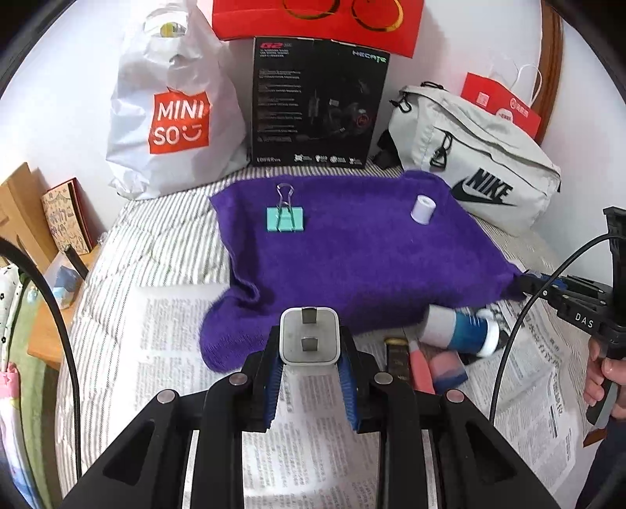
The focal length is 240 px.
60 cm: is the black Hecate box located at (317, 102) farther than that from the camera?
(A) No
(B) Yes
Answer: A
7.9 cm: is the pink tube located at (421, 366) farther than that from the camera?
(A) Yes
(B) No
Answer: A
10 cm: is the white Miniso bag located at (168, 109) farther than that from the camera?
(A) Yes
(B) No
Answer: A
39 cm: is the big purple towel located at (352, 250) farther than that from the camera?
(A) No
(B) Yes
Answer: A
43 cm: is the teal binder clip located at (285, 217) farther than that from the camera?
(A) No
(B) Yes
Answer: A
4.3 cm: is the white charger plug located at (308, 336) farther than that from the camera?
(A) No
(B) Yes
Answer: B
